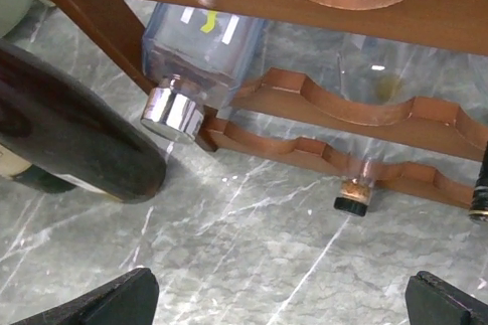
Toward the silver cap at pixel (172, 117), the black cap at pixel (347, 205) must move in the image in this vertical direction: up.
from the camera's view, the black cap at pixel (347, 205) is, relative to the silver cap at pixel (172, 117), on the right.
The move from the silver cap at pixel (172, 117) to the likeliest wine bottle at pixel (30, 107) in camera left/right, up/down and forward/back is 105 mm left, 16 mm up and 34 mm forward.
